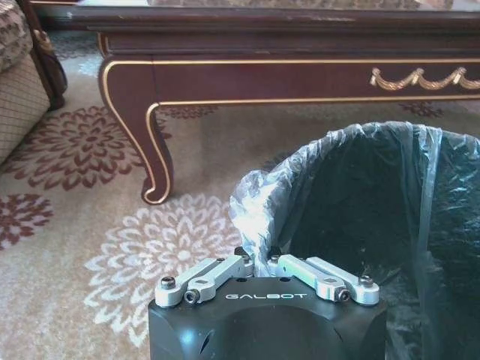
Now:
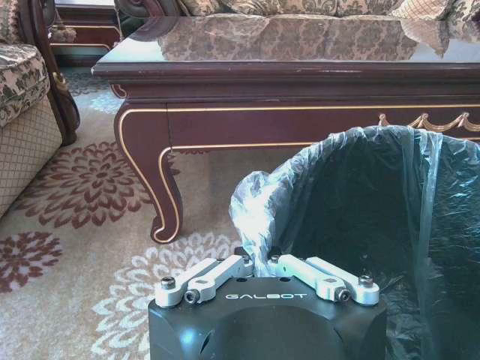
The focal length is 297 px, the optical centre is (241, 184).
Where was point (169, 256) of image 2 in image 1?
[161, 216]
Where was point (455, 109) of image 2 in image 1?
[451, 65]
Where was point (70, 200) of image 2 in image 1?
[60, 163]
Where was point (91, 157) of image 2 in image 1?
[80, 121]
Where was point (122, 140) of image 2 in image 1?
[108, 95]
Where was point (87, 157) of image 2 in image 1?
[76, 121]
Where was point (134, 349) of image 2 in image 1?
[126, 301]
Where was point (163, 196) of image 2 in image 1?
[152, 156]
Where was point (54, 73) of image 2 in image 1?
[36, 31]
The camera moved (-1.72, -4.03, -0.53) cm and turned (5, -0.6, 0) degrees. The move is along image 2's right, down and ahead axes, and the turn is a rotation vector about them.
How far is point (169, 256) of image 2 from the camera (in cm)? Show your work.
Match in image 1: (161, 216)
Lens distortion: small
Without the rotation = (161, 216) rotated by (-5, 0.6, 0) degrees = (163, 242)
Shift in y = 242 − 256 = -14 px
Pixels from centre = 242 − 184 = 58 px
Depth = (focal length × move down − pixels from centre × move ahead) ÷ shift = (297 × (-4.03) − 58 × (-0.53)) ÷ (-14) = (-1196.91 − (-30.74)) ÷ (-14) = -1166.17 ÷ (-14) = 83.3 cm
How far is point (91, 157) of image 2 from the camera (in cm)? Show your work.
Match in image 1: (80, 121)
Lens distortion: small
Without the rotation = (80, 121) rotated by (-5, 0.6, 0) degrees = (86, 148)
Shift in y = 148 − 157 = -9 px, too small to triangulate
Depth by eye ≈ 126.7 cm
